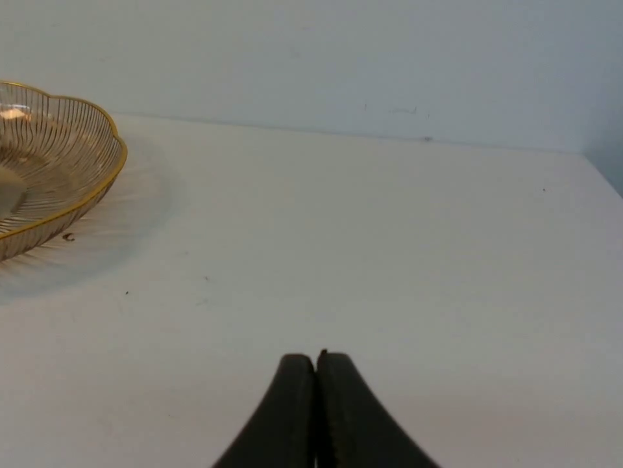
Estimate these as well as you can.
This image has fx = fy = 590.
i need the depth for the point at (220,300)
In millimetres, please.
approximately 366mm
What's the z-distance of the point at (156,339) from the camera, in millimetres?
approximately 332mm
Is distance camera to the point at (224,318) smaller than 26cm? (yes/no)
no
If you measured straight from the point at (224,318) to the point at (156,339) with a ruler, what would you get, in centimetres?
approximately 4.2cm
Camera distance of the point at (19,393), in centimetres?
approximately 29.2cm
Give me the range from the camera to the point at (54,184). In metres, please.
approximately 0.456m
